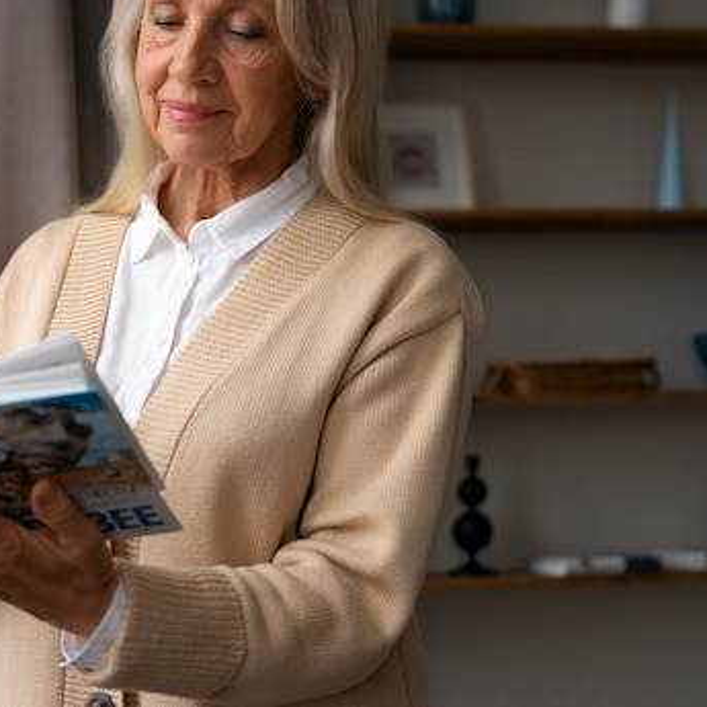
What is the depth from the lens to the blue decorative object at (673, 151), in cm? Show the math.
Edge pixels: (672, 93), (671, 209)
Real size parallel to the image plane: about 27.4 cm
Size in the image = sqrt((672 - 671)^2 + (209 - 93)^2) = 116 px
Focal length: about 1720 px
Depth = focal length * real size / size in the image = 1720 * 27.4 / 116 = 406.3 cm
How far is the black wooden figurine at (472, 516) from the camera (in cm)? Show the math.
Edge pixels: (472, 454), (472, 575)
Real size parallel to the image plane: about 27.7 cm
Size in the image = 575 - 454 = 121 px
Depth = focal length * real size / size in the image = 1720 * 27.7 / 121 = 393.8 cm
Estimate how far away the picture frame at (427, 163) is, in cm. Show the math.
Edge pixels: (427, 103), (427, 209)
Real size parallel to the image plane: about 24.8 cm
Size in the image = 209 - 103 = 106 px
Depth = focal length * real size / size in the image = 1720 * 24.8 / 106 = 402.4 cm
